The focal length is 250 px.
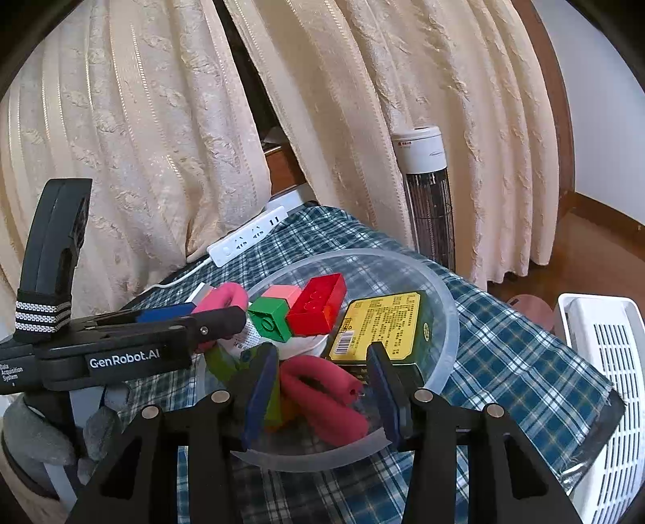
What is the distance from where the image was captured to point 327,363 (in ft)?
0.482

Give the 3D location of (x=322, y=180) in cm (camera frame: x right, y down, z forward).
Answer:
(-0.1, -19.6, 57.5)

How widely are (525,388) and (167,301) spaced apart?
568mm

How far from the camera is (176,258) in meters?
0.505

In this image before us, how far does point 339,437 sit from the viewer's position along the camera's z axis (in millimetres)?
113

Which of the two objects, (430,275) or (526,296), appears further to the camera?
(526,296)

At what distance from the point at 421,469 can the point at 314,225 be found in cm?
44.7

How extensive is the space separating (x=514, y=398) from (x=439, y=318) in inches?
3.19

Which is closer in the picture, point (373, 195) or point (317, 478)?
point (317, 478)

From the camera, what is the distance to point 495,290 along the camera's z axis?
102.0 cm

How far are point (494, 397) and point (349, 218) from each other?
0.395 metres

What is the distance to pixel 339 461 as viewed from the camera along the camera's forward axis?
96mm

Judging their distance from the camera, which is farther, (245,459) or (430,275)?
(430,275)

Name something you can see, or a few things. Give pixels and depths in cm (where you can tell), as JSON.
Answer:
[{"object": "tower heater", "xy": [427, 201], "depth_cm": 56.7}, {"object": "darker red foam roller", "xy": [322, 399], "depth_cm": 13.1}, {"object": "white slatted basket", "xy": [605, 363]}]

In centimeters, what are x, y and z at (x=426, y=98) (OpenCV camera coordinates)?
(30.8, -50.3, 58.9)

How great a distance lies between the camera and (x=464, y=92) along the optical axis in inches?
19.29

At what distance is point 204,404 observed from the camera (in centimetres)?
6.5

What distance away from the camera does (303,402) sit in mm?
140
